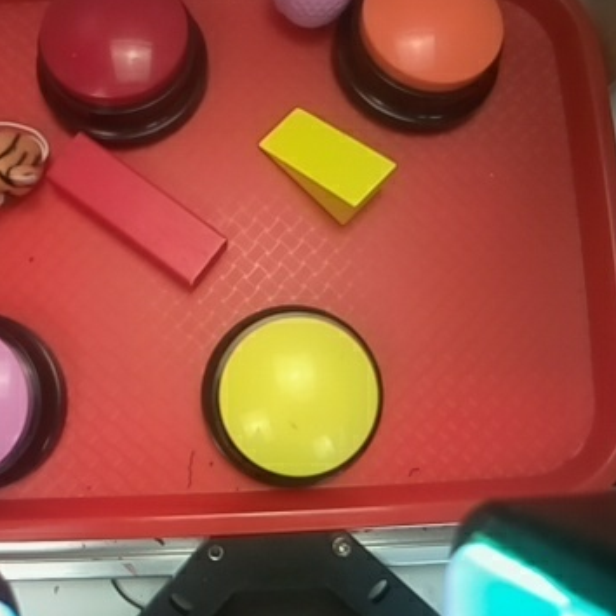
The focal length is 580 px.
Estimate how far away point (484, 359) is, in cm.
29.1
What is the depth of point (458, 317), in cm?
29.2
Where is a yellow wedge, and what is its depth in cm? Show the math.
Position in the image: (328, 162)
Opposite edges: (300, 186), (347, 135)
Span in pixels = sqrt((347 - 300)**2 + (186 - 135)**2) = 69 px
True span ~ 3.4 cm
Distance from the camera = focal length * true span / span in pixels = 580 * 3.4 / 69 = 28.6 cm
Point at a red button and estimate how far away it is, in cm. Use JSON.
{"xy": [120, 35], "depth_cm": 25.7}
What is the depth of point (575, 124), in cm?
29.7
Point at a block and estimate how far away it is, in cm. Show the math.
Position in the image: (134, 209)
Opposite edges: (57, 150), (210, 265)
Span in pixels = sqrt((210 - 57)**2 + (265 - 150)**2) = 191 px
True span ~ 9.4 cm
Distance from the camera = focal length * true span / span in pixels = 580 * 9.4 / 191 = 28.5 cm
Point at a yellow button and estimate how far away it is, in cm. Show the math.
Position in the image: (291, 395)
Opposite edges: (214, 435), (371, 356)
Span in pixels = sqrt((371 - 214)**2 + (435 - 356)**2) = 176 px
True span ~ 7.9 cm
Distance from the camera = focal length * true span / span in pixels = 580 * 7.9 / 176 = 26.0 cm
